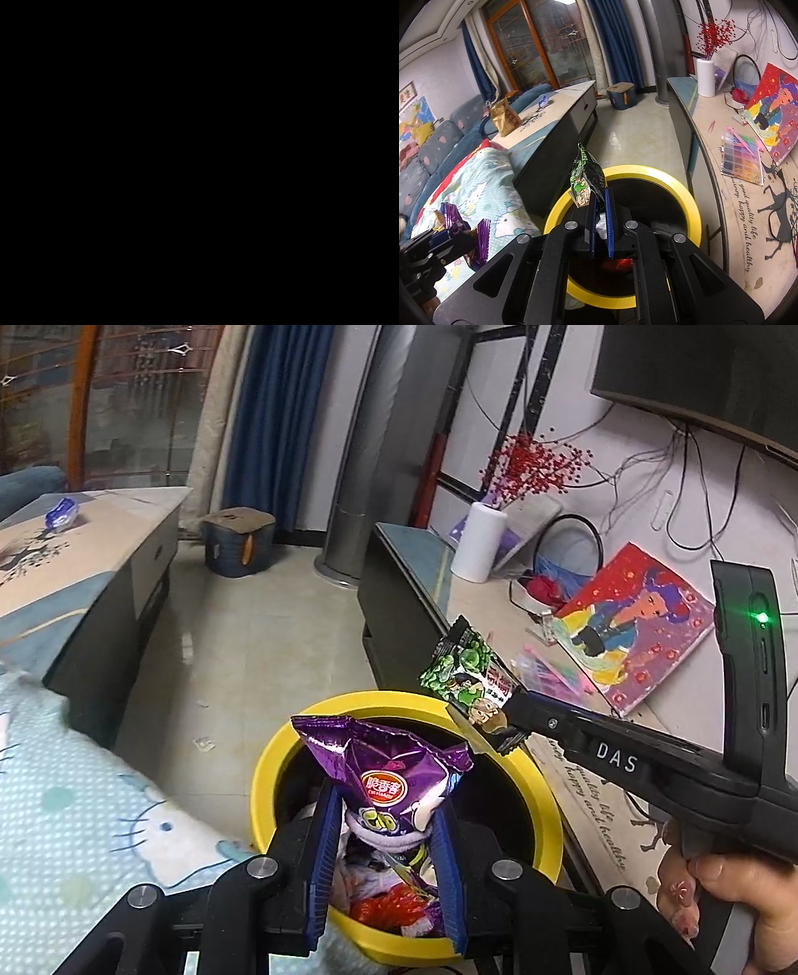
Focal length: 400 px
Operator: Tell me which of the point at x=277, y=556 and the yellow-rimmed bin at x=544, y=819 sits nearer to the lens. Reply in plain English.
Robot: In the depth comparison of the point at x=277, y=556 and the yellow-rimmed bin at x=544, y=819, the closer one is the yellow-rimmed bin at x=544, y=819.
Operator: Seen from the camera, which is farther off, the point at x=601, y=446 or the purple snack wrapper at x=385, y=771? Reply in plain English.
Robot: Out of the point at x=601, y=446 and the purple snack wrapper at x=385, y=771, the one further from the camera is the point at x=601, y=446.
Operator: What is the direct line distance between the point at x=392, y=741 and the yellow-rimmed bin at x=544, y=819? Reply in plain English.
Robot: The distance from the point at x=392, y=741 to the yellow-rimmed bin at x=544, y=819 is 270 mm.
